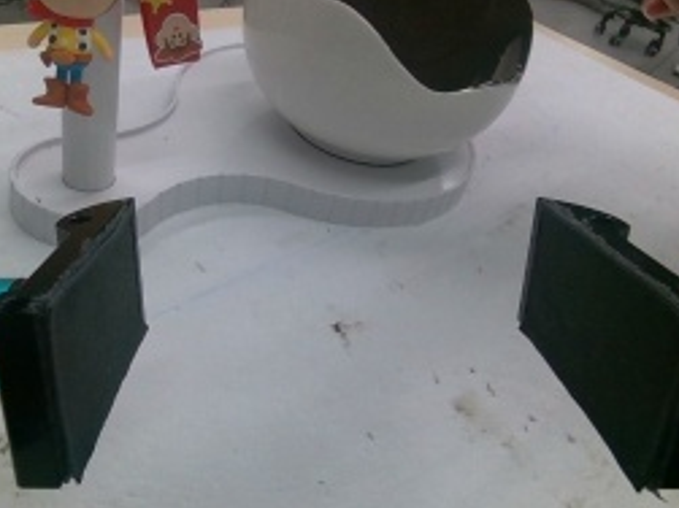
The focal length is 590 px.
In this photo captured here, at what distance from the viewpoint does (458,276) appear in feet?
0.871

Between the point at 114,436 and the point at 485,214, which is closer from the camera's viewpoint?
the point at 114,436

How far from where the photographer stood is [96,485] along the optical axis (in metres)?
0.151

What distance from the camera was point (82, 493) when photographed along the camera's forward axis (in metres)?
0.149

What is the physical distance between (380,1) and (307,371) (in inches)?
5.92

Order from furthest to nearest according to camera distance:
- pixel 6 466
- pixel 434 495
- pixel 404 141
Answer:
1. pixel 404 141
2. pixel 434 495
3. pixel 6 466

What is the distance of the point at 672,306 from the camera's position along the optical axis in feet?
0.254

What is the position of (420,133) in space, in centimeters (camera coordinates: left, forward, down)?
(-3.4, 25.6, -5.2)

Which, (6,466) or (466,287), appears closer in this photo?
(6,466)

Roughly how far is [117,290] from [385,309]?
15.5 centimetres

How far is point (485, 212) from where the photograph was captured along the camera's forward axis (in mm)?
315

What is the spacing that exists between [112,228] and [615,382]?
7.8 centimetres

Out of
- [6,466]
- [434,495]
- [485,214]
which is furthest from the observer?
[485,214]

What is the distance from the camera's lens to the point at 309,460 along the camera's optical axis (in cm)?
17.6

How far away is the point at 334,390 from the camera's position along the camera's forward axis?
0.199 m

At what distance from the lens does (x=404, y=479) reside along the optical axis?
0.596ft

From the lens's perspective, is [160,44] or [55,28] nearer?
[55,28]

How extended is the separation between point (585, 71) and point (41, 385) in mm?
580

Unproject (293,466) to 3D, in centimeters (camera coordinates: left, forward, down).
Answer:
(1.4, 17.4, 6.2)

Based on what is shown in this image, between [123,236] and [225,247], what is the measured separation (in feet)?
0.471

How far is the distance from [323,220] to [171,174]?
0.232 feet

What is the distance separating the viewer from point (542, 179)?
361 mm

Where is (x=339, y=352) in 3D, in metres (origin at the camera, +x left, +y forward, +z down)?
(0.001, 0.212, 0.035)
